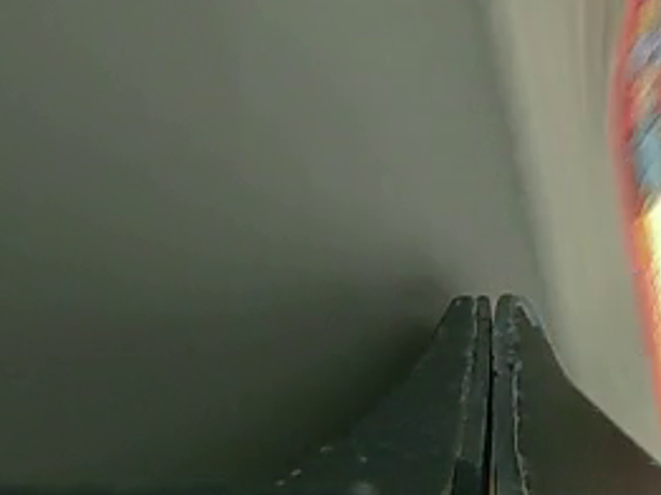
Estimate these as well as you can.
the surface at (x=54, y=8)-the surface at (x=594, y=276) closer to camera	The surface at (x=54, y=8)
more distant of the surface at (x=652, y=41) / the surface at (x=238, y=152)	The surface at (x=652, y=41)
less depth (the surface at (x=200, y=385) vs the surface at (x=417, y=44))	The surface at (x=200, y=385)
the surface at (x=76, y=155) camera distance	106mm
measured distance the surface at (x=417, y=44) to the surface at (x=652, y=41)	48mm
